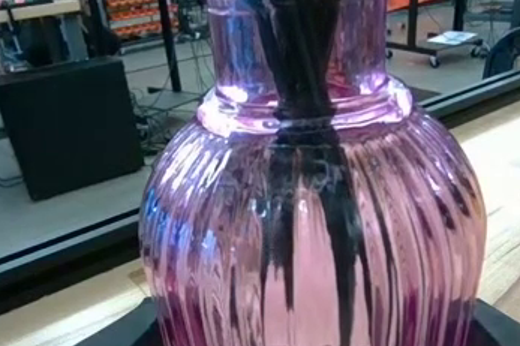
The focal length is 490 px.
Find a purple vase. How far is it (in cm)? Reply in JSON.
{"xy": [315, 220], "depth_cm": 7.2}
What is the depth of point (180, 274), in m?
0.082
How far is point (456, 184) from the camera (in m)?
0.081
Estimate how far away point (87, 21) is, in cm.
267.7
